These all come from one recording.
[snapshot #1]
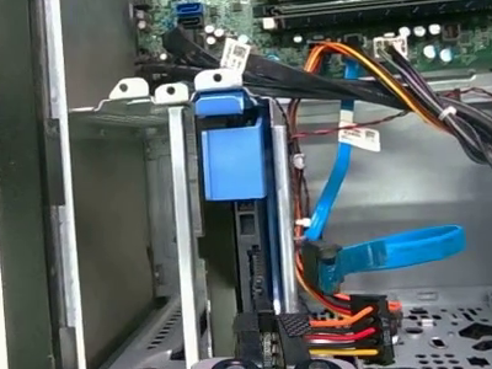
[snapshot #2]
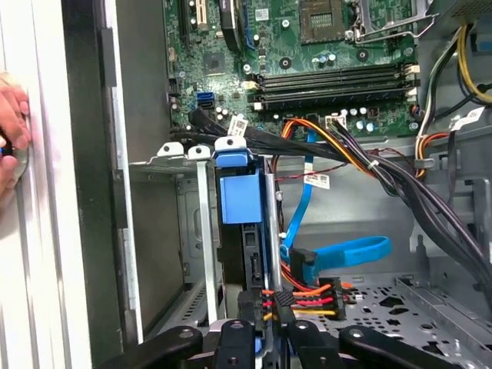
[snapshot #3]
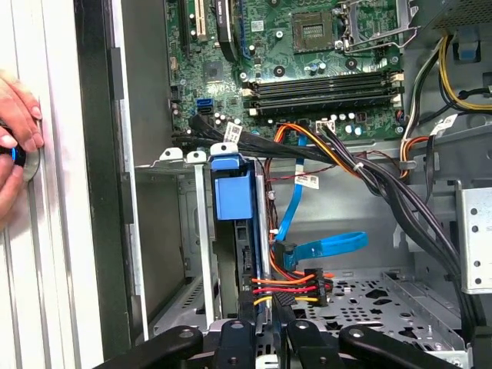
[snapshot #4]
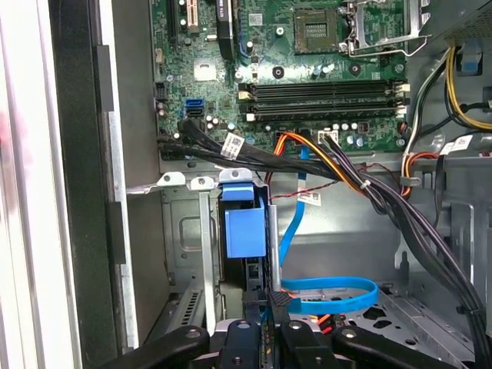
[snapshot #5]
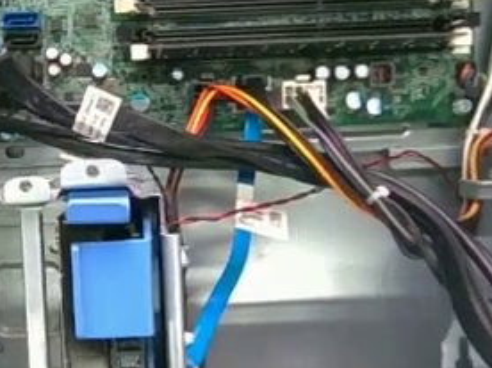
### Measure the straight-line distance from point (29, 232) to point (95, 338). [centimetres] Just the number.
3.4

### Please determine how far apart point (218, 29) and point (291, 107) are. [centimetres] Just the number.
5.1

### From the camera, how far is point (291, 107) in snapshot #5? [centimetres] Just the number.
30.5

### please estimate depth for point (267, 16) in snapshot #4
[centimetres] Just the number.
29.3

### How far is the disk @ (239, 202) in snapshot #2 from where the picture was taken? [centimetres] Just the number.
16.9

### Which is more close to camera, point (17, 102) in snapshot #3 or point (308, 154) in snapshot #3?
point (308, 154) in snapshot #3

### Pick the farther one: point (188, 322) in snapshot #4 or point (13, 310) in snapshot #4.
point (13, 310) in snapshot #4

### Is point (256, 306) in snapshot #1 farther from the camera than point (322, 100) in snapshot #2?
nope

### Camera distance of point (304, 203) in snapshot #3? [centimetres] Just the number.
34.3

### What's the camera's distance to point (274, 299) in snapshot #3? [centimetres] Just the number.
15.4

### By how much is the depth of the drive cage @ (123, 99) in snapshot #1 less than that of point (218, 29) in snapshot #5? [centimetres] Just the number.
13.7

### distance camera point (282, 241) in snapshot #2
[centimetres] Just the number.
25.0

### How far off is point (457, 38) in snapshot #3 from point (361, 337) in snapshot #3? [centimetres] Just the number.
34.0

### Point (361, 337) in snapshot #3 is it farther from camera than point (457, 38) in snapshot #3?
nope

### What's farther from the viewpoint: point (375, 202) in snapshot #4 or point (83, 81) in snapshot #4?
point (375, 202) in snapshot #4

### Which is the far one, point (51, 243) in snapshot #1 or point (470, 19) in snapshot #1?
point (470, 19) in snapshot #1

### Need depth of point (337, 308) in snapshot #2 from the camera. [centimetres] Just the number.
17.3

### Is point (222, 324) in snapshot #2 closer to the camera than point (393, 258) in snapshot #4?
yep

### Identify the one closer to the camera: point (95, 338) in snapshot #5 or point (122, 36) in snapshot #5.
point (95, 338) in snapshot #5

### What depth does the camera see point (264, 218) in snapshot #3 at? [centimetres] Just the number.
20.0

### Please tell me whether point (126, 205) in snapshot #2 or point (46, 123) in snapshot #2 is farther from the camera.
point (46, 123) in snapshot #2

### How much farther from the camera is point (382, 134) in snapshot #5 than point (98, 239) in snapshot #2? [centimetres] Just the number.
18.7

